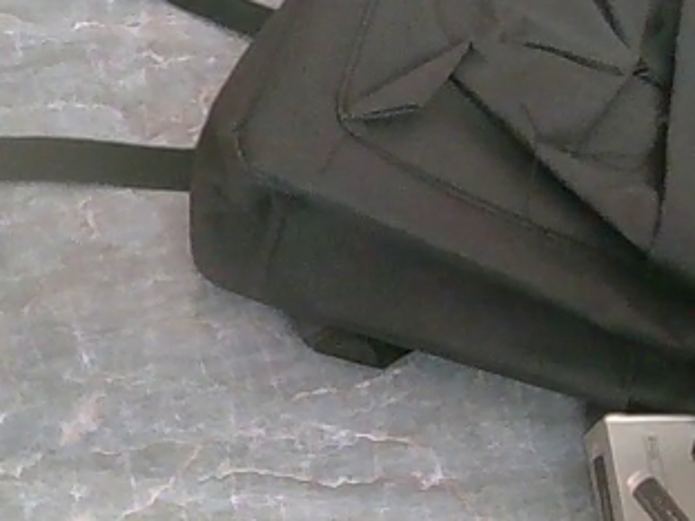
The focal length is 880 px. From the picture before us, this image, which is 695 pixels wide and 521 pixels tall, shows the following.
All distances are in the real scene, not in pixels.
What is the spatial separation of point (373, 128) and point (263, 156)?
45 mm

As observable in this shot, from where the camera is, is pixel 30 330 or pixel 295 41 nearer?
pixel 295 41

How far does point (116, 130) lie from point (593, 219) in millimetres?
246

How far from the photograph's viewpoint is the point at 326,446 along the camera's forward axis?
387mm

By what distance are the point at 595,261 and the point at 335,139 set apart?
11.3 cm

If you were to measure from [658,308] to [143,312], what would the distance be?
0.227 metres

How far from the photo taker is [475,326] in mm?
361

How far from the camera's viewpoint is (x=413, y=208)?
0.329 m

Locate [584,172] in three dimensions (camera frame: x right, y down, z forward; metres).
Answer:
(0.096, -0.035, 0.350)

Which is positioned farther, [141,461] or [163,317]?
[163,317]

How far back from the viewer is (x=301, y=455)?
384mm

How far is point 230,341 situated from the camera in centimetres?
40.6

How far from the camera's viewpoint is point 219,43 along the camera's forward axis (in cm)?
49.3

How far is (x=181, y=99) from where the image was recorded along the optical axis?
0.471 metres

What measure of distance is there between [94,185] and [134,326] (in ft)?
0.260

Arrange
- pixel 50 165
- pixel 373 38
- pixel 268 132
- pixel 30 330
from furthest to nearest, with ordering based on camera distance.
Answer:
pixel 50 165 → pixel 30 330 → pixel 373 38 → pixel 268 132

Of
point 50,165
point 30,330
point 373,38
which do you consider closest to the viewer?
point 373,38

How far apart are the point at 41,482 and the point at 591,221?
0.250m

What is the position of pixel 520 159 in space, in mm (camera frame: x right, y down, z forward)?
(70, -40, 350)

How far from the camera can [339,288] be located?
0.368m

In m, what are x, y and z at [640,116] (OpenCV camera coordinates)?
(0.127, -0.062, 0.377)

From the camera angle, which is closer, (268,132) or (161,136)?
(268,132)

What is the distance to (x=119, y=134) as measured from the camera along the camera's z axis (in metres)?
0.455
